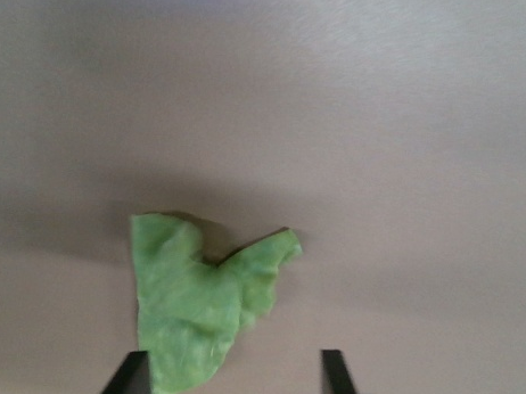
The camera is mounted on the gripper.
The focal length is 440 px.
(1) In this wrist-cam shot, is the lettuce at pixel (196, 302) on the left or the right side of the fingers?
[A] left [B] right
Solution: [A]
(2) How far ahead of your fingertips is the lettuce at pixel (196, 302), counting only the way the gripper faces?
[A] 7.4 cm [B] 4.2 cm
Solution: [A]
